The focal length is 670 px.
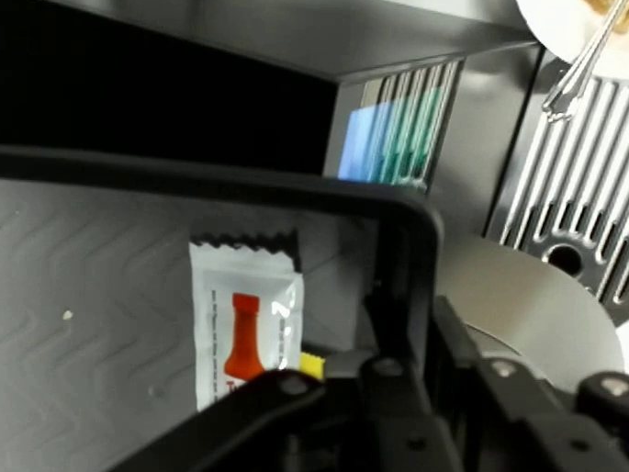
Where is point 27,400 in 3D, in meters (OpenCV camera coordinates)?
(-0.101, 0.058, 0.230)

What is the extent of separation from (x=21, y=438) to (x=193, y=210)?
0.113 meters

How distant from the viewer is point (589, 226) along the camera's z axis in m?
0.487

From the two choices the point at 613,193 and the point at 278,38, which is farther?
the point at 613,193

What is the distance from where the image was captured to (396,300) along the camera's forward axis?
0.162 m

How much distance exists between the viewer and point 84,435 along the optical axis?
231 mm

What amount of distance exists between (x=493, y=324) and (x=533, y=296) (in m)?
0.037

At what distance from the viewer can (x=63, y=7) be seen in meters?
0.272

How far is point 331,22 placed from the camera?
0.360 meters

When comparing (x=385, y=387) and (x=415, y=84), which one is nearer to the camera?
(x=385, y=387)

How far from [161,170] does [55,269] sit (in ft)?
0.243

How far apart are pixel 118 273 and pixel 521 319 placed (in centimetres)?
17.6

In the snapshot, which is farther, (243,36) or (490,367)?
(243,36)

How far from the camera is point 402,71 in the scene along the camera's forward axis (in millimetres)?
268

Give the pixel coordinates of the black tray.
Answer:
[102,171]

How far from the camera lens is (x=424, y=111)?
0.308 metres

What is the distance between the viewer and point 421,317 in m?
0.152

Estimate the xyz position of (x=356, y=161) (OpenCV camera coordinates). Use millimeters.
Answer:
(16, -28, 257)
